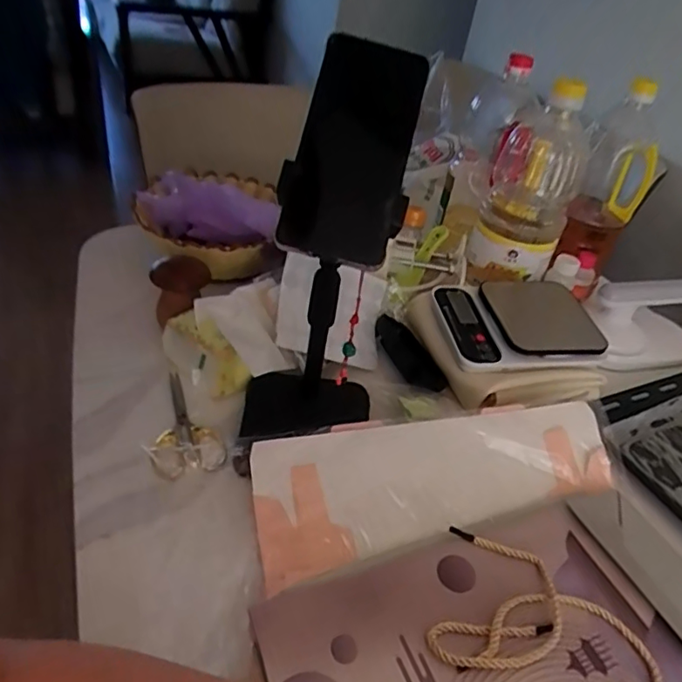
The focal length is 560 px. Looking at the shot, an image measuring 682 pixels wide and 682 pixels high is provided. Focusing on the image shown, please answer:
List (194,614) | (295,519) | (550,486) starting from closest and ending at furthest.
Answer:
(194,614)
(295,519)
(550,486)

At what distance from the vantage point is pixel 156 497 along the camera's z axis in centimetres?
45.7

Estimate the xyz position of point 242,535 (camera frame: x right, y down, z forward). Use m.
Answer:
(-0.074, 0.147, 0.423)

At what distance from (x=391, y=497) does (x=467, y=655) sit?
127mm

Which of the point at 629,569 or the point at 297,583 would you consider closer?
the point at 297,583

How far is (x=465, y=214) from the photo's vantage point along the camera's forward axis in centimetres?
79.7

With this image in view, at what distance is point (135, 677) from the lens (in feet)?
1.010

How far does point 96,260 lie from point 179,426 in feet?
0.954

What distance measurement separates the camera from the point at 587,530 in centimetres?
46.7

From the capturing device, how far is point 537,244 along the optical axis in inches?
26.98

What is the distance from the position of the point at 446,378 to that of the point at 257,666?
339mm

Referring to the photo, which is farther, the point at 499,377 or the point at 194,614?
the point at 499,377

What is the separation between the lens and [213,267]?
2.166 ft

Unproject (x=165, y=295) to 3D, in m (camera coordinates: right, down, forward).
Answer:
(-0.180, -0.047, 0.577)

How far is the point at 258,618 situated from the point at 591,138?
63.5 centimetres

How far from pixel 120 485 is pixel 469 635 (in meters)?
0.292

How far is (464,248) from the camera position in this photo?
2.362 ft

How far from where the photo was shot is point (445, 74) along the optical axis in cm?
134.2

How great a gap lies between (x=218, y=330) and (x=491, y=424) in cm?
26.8

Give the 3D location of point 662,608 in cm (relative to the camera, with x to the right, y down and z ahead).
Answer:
(24.1, 20.1, 42.2)

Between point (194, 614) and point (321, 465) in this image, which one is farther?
point (321, 465)

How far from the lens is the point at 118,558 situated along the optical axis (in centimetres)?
41.9

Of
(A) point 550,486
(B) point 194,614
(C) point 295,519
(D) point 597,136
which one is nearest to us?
(B) point 194,614
